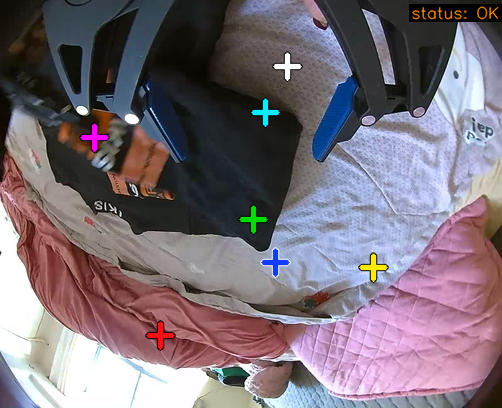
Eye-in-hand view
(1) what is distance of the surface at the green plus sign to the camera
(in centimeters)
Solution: 18.3 cm
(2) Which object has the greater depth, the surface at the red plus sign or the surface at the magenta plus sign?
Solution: the surface at the red plus sign
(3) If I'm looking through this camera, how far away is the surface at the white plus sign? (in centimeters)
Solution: 11.5 cm
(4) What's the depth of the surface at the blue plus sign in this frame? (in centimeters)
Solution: 30.0 cm
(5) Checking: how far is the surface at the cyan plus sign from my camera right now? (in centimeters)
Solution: 12.2 cm
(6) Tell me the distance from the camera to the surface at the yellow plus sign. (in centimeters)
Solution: 24.7 cm
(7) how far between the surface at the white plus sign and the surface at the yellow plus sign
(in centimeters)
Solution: 28.8 cm
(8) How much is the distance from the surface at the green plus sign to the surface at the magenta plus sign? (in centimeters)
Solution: 17.7 cm
